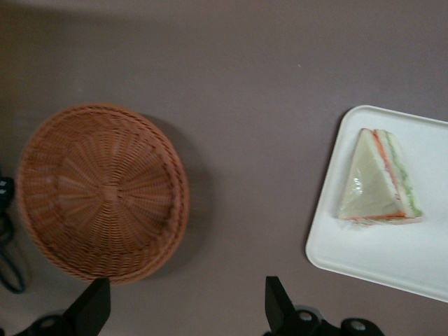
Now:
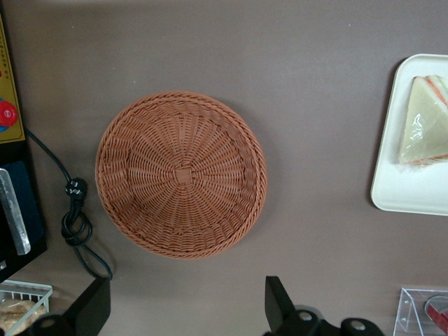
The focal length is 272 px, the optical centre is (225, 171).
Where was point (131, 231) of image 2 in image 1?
[43, 242]
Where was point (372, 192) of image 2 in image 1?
[307, 246]
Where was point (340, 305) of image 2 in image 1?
out of view
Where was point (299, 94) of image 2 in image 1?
[241, 127]
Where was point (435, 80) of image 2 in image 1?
[381, 135]
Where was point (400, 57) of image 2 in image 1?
[348, 105]
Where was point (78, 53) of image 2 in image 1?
[30, 53]
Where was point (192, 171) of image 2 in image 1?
[119, 190]
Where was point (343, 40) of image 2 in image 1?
[291, 80]
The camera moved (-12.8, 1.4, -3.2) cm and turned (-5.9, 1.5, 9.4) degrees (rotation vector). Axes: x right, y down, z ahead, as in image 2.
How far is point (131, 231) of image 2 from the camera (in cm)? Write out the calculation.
In image 1: (43, 242)
Lens distortion: small
Corrected for the turn = (43, 242) rotated by (5.9, -1.5, -9.4) degrees = (49, 243)
Shift in x = 49 - 131 = -82 px
Pixels from centre = 49 - 225 = -176 px
Depth = (focal length * move right - pixels from centre * move ahead) / shift = (272 * (-12.8) - (-176) * (-3.2)) / (-82) = (-3481.6 - 563.2) / (-82) = -4044.8 / (-82) = 49.3 cm
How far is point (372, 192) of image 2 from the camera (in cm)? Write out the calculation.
In image 1: (307, 246)
Lens distortion: small
Corrected for the turn = (307, 246) rotated by (5.9, -1.5, -9.4) degrees = (306, 203)
Shift in x = 306 - 372 = -66 px
Pixels from centre = 306 - 225 = 81 px
Depth = (focal length * move right - pixels from centre * move ahead) / shift = (272 * (-12.8) - 81 * (-3.2)) / (-66) = (-3481.6 - (-259.2)) / (-66) = -3222.4 / (-66) = 48.8 cm
